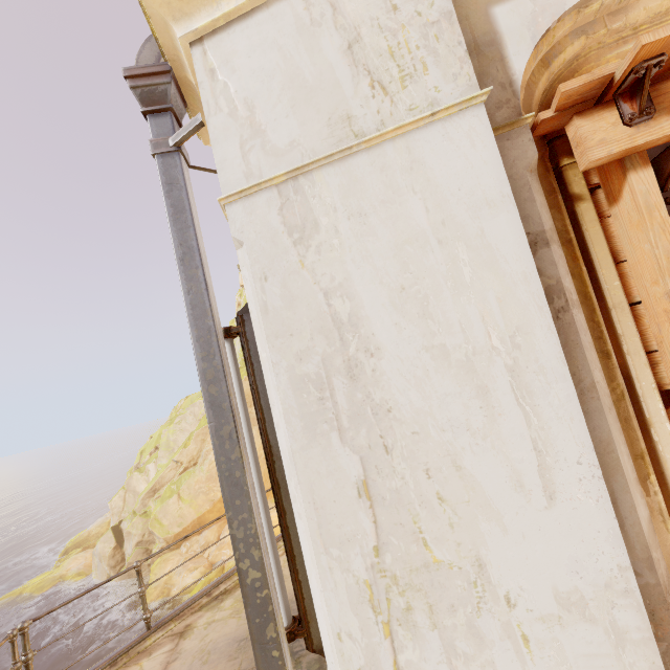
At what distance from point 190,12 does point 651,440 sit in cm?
248

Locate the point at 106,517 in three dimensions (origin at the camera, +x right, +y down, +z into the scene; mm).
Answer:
(-24923, 19904, 36500)

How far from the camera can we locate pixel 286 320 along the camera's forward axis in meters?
1.25

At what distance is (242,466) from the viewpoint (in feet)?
4.75

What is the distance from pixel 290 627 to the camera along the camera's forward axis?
1555 millimetres

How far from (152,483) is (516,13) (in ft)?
102

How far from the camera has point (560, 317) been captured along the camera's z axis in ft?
4.05

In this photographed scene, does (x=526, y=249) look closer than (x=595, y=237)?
Yes

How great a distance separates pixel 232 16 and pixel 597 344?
6.38 ft

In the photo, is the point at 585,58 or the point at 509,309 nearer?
the point at 509,309

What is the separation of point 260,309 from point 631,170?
146cm

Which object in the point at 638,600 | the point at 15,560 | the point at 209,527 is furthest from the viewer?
the point at 15,560

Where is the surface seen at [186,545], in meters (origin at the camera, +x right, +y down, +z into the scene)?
(-10.35, 14.74, 23.41)

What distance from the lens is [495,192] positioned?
1.09 m

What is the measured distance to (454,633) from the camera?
1057mm

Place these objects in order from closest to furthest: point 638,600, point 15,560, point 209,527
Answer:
point 638,600, point 209,527, point 15,560

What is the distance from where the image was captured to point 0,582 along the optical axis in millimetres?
32375

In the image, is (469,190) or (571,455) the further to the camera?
(469,190)

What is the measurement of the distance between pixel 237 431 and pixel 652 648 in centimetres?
148

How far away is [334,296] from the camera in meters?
1.21

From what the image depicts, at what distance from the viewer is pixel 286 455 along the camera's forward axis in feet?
4.12

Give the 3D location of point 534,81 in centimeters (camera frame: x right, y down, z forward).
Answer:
(83, -105, 139)

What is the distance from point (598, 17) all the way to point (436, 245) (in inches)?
48.3
